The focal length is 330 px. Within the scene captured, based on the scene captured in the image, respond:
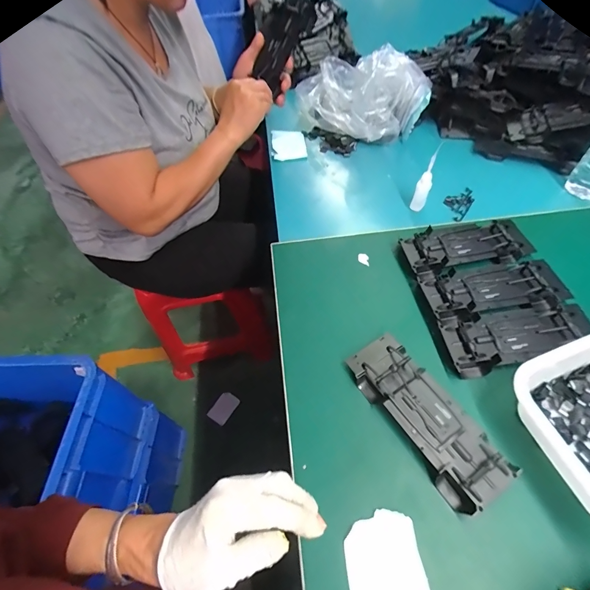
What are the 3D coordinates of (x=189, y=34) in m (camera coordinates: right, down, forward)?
(-0.369, -0.910, 1.168)

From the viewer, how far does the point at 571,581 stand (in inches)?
11.96

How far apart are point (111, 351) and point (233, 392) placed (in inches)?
19.85

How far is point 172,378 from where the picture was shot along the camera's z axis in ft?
3.846

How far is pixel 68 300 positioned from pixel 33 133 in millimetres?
1041

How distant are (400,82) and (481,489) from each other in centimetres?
65.3

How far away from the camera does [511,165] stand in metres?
0.643

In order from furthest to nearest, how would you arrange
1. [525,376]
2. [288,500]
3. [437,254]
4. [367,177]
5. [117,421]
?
1. [117,421]
2. [367,177]
3. [437,254]
4. [525,376]
5. [288,500]

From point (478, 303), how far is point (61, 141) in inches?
26.83

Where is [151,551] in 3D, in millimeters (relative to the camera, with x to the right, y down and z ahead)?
(-127, 228, 297)

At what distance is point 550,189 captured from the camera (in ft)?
1.990

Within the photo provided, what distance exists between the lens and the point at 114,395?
701 mm

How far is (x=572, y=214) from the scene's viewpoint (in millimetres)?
556

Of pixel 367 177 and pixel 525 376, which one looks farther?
pixel 367 177

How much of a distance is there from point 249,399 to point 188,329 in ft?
1.176

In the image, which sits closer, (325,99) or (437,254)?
(437,254)

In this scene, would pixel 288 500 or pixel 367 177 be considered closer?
pixel 288 500

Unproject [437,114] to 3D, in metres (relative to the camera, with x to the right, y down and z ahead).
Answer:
(0.311, -0.395, 0.730)

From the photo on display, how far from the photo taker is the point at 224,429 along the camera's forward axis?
1087 mm

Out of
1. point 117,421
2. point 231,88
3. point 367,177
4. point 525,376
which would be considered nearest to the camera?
point 525,376

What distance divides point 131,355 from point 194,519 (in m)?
1.091

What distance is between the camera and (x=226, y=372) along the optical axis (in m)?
1.119

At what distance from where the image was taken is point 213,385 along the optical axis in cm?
111.2
